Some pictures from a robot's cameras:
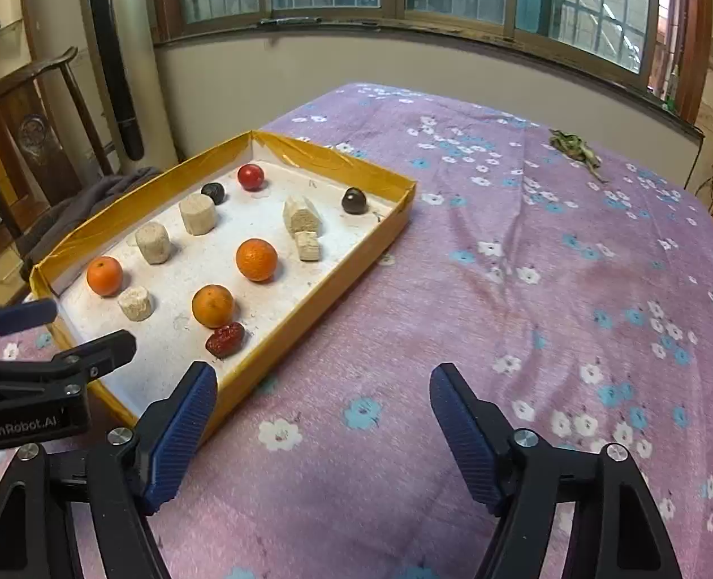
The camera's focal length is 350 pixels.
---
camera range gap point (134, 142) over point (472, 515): 129.0 cm
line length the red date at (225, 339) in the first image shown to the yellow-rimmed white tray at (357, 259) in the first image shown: 11.2 cm
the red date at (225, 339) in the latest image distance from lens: 22.0 cm
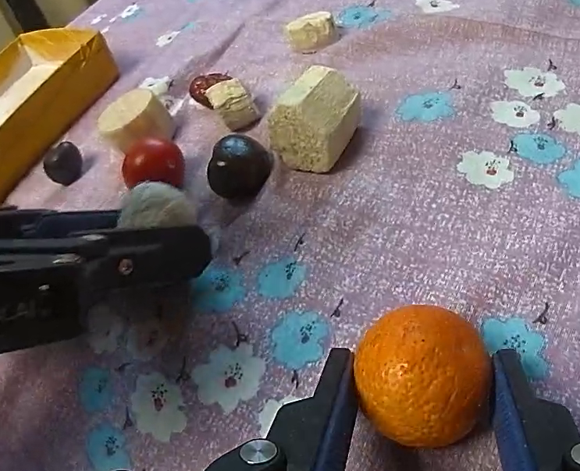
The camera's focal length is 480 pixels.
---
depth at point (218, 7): 36.9 cm
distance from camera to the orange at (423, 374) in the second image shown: 9.7 cm
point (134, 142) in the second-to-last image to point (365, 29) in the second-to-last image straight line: 130.7 cm
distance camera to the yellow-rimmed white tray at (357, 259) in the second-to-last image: 26.0 cm
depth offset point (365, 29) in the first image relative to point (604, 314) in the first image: 82.5 cm
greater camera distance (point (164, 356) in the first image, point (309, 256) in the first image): point (309, 256) in the first image
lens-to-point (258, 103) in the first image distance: 149.3 cm
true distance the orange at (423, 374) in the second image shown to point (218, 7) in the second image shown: 36.2 cm
